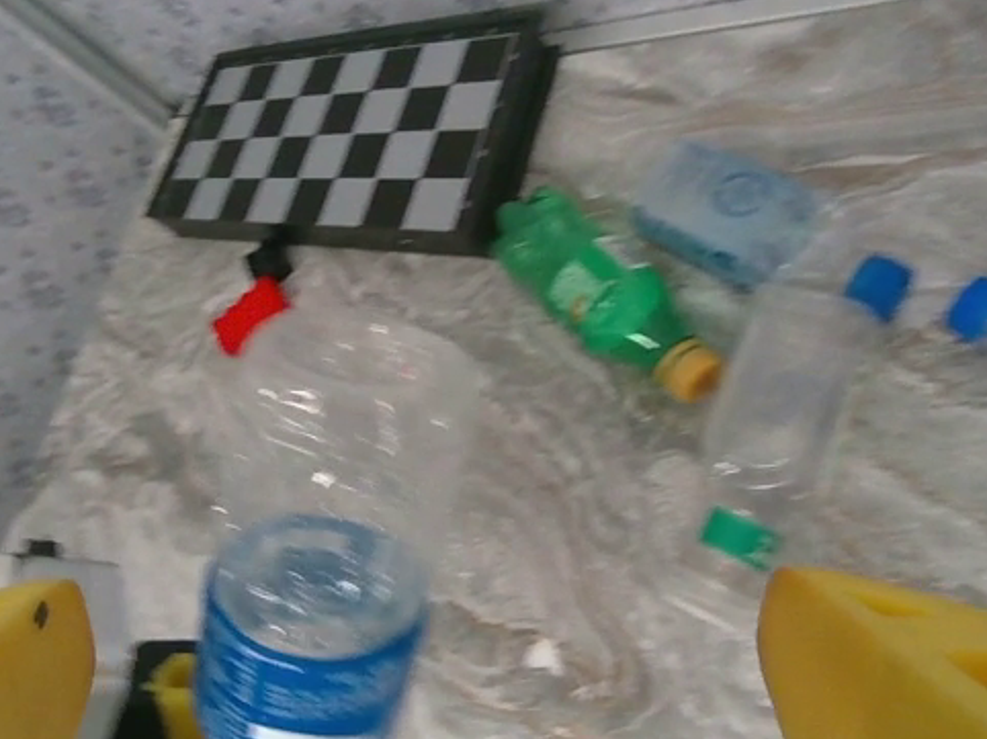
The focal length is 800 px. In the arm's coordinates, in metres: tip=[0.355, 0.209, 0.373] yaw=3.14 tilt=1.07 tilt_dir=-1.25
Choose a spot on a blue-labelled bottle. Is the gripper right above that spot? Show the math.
Blue-labelled bottle: pixel (342, 477)
Going straight down, the gripper lands at: (831, 731)
Gap right in the picture: about -0.071 m
Gap up in the picture: about 0.054 m
Picture right, in the arm's axes = (cos(yaw), sin(yaw)) = (cos(3.14), sin(3.14)) = (-1.000, 0.002)
Picture up, in the arm's axes = (-sin(yaw), cos(yaw)) = (-0.002, -1.000)
Move = gap right * picture right + gap up * picture up = -0.071 * (-1.000, 0.002) + 0.054 * (-0.002, -1.000) = (0.071, -0.054) m
Target = tip + move = (0.355, 0.209) + (0.071, -0.054) = (0.426, 0.155) m
Distance to move = sqrt(0.071^2 + (-0.054)^2) = 0.089 m
Lined up (within 0.02 m)? 0.089 >= 0.02, so no
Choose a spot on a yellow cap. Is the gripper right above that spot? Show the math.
Yellow cap: pixel (689, 371)
Going straight down, the gripper lands at: (831, 731)
Gap right in the picture: about -0.019 m
Gap up in the picture: about 0.164 m
Picture right, in the arm's axes = (cos(yaw), sin(yaw)) = (cos(3.14), sin(3.14)) = (-1.000, 0.002)
Picture up, in the arm's axes = (-sin(yaw), cos(yaw)) = (-0.002, -1.000)
Move = gap right * picture right + gap up * picture up = -0.019 * (-1.000, 0.002) + 0.164 * (-0.002, -1.000) = (0.019, -0.164) m
Target = tip + move = (0.355, 0.209) + (0.019, -0.164) = (0.374, 0.045) m
Distance to move = sqrt(0.019^2 + (-0.164)^2) = 0.165 m
Lined up (within 0.02 m)? 0.165 >= 0.02, so no
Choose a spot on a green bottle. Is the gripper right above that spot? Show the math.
Green bottle: pixel (598, 289)
Going straight down, the gripper lands at: (831, 731)
Gap right in the picture: about -0.053 m
Gap up in the picture: about 0.215 m
Picture right, in the arm's axes = (cos(yaw), sin(yaw)) = (cos(3.14), sin(3.14)) = (-1.000, 0.002)
Picture up, in the arm's axes = (-sin(yaw), cos(yaw)) = (-0.002, -1.000)
Move = gap right * picture right + gap up * picture up = -0.053 * (-1.000, 0.002) + 0.215 * (-0.002, -1.000) = (0.053, -0.215) m
Target = tip + move = (0.355, 0.209) + (0.053, -0.215) = (0.408, -0.006) m
Distance to move = sqrt(0.053^2 + (-0.215)^2) = 0.221 m
Lined up (within 0.02 m)? 0.221 >= 0.02, so no
